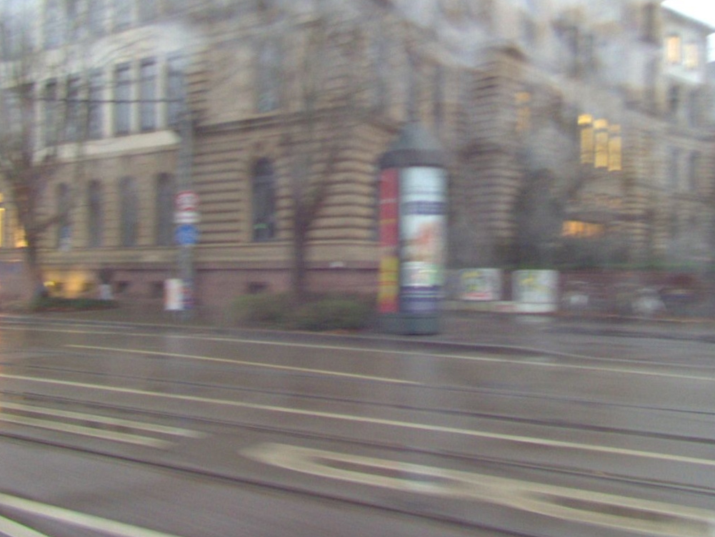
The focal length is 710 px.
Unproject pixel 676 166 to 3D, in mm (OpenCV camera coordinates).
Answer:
(22962, -7116, 50289)

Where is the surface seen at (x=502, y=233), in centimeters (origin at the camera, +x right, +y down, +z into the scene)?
(642, -149, 3127)

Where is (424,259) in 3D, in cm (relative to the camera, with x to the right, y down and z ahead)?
(161, -22, 1705)

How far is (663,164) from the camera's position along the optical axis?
148ft

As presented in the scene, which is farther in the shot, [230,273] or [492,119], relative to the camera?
[492,119]

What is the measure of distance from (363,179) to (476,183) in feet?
27.6

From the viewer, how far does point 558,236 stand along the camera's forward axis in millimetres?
24939

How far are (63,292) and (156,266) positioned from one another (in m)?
3.65

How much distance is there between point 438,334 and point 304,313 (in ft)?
11.4

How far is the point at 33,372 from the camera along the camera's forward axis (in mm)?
10570

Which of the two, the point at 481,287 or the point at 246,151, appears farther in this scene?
the point at 246,151

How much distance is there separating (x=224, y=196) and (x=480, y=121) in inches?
472

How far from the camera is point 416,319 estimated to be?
16953 mm

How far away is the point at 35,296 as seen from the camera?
25.5 metres

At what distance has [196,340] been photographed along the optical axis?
15.9 metres

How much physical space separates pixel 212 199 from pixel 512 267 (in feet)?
38.8

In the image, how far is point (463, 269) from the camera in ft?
82.3

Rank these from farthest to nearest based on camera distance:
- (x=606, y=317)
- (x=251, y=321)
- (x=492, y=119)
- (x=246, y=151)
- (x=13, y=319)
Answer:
(x=492, y=119) > (x=246, y=151) > (x=13, y=319) > (x=606, y=317) > (x=251, y=321)

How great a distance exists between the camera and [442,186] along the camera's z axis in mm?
17560

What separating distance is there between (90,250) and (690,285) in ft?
81.2

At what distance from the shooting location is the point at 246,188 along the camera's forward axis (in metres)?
27.3

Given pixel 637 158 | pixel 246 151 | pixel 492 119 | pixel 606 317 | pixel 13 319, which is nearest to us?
pixel 606 317

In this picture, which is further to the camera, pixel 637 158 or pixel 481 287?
pixel 637 158
